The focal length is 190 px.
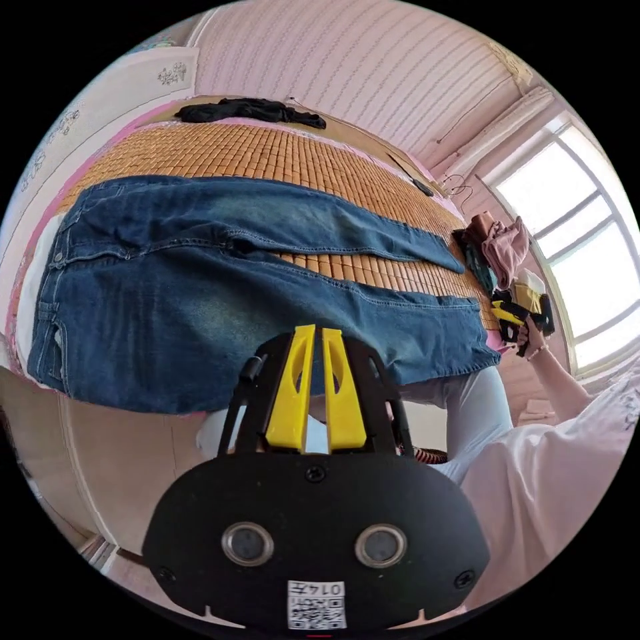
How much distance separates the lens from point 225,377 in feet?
0.665

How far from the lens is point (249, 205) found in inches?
11.40

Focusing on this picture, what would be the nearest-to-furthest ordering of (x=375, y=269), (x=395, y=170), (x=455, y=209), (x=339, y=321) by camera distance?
(x=339, y=321) < (x=375, y=269) < (x=395, y=170) < (x=455, y=209)

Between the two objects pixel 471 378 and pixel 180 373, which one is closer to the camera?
pixel 180 373

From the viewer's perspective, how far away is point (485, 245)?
559 mm

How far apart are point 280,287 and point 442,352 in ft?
1.285

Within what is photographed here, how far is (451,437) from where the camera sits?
371 mm

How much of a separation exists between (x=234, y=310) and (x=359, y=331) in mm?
176

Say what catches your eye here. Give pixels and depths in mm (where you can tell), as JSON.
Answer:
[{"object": "dark blue jeans", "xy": [233, 300], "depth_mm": 217}, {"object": "bamboo mat", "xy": [267, 147]}, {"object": "black garment", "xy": [250, 110]}]

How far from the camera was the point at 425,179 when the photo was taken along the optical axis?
1019 mm

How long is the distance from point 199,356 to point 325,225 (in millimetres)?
333

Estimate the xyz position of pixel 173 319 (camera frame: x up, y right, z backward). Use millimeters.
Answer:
(10, -177, -183)

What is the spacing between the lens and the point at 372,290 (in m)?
0.342

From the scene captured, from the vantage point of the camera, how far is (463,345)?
0.451 meters

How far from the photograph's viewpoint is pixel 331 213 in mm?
383

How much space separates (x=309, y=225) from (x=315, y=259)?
3.07 inches

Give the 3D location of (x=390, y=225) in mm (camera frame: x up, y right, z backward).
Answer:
(292, 194, -478)

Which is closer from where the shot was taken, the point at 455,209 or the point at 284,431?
the point at 284,431
